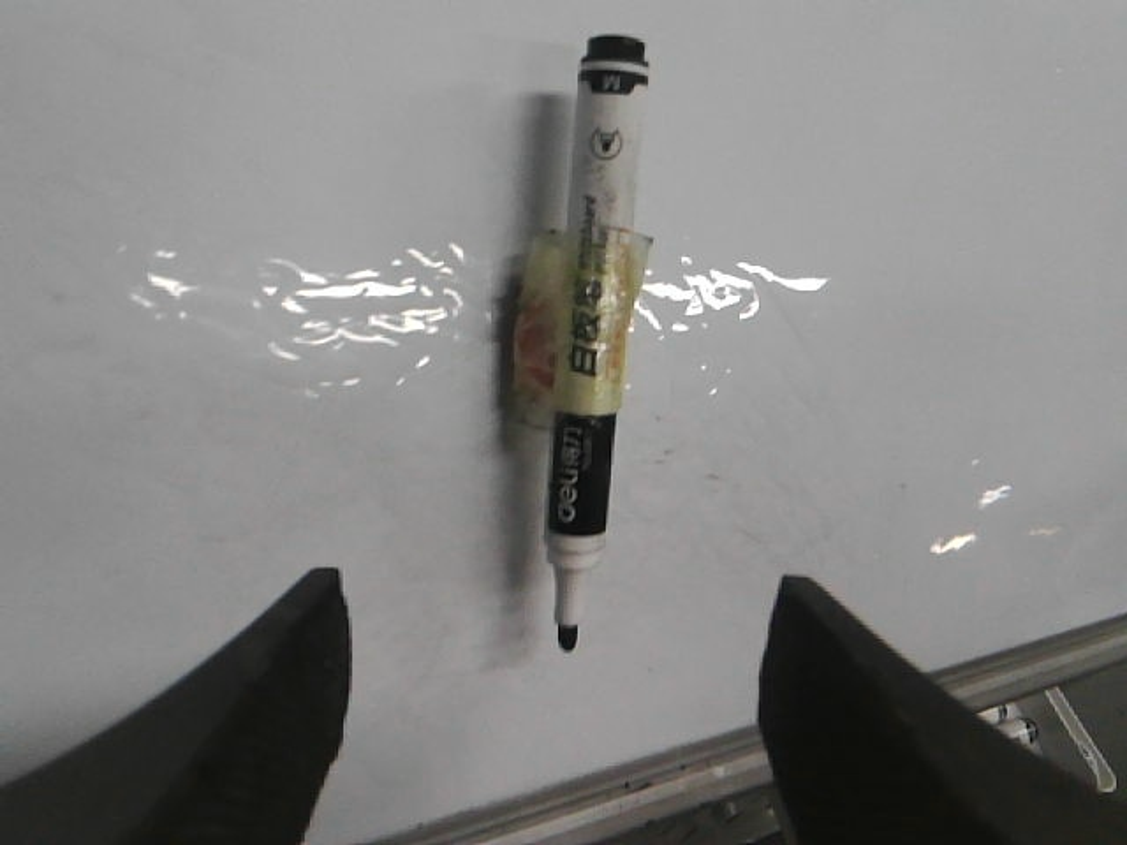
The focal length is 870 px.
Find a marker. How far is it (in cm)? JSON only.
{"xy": [596, 307], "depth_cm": 17.1}
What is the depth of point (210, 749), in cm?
7.1
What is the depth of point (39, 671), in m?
0.182
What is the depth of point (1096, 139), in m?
0.287
